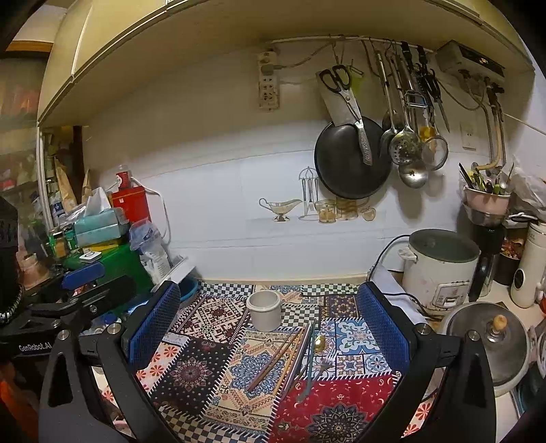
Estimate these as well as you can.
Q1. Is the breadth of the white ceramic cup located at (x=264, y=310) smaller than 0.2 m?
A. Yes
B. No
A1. A

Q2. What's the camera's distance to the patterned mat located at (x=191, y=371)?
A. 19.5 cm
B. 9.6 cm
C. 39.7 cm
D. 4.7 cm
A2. C

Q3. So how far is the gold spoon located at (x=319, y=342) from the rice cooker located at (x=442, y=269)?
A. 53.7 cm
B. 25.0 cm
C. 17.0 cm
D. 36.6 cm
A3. D

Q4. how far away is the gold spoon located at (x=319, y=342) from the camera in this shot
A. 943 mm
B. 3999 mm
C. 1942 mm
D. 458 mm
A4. D

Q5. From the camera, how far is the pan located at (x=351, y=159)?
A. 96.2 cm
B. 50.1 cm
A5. B

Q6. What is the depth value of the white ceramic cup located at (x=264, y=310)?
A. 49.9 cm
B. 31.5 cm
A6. A

